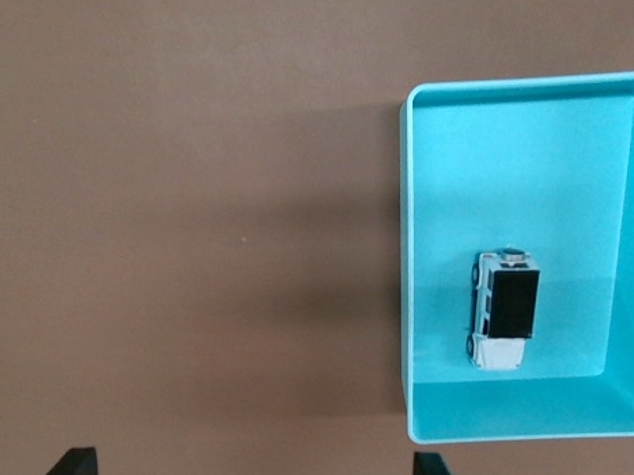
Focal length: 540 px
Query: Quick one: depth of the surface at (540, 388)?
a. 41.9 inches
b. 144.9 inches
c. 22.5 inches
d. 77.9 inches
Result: c. 22.5 inches
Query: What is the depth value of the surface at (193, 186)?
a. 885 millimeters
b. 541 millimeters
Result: b. 541 millimeters
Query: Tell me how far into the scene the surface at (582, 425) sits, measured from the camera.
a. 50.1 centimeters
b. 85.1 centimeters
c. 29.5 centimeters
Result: a. 50.1 centimeters
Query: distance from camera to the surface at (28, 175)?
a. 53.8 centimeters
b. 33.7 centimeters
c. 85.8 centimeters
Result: a. 53.8 centimeters
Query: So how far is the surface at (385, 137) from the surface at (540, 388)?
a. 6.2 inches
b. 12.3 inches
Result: b. 12.3 inches
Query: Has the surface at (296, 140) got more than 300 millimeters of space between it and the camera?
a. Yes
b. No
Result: a. Yes
